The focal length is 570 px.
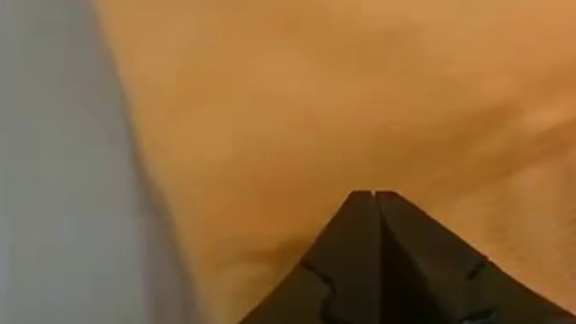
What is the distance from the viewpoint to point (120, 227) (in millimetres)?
127

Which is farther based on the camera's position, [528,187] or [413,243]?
[528,187]

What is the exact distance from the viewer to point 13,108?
5.29 inches

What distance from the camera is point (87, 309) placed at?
0.122 meters

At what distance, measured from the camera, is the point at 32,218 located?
5.02 inches

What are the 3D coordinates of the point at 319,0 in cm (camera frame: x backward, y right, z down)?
(-14.5, 0.8, -4.2)

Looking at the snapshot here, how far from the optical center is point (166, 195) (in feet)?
0.420

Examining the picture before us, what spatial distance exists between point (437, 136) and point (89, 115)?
8.3cm

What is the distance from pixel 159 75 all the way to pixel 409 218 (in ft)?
0.249

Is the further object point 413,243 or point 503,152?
point 503,152

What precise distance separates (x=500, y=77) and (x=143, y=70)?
88mm

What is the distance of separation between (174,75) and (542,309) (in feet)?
0.333

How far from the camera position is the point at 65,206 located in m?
0.128

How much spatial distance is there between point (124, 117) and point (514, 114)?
9.4 cm

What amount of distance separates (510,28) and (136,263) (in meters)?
0.107

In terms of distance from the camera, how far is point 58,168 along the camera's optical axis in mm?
130

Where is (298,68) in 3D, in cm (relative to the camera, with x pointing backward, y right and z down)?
(-14.0, 0.3, -2.3)

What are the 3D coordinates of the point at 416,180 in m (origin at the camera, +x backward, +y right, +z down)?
(-0.134, 0.031, 0.004)

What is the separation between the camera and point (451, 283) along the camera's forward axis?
0.227 ft

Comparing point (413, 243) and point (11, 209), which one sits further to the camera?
point (11, 209)

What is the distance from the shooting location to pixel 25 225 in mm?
127
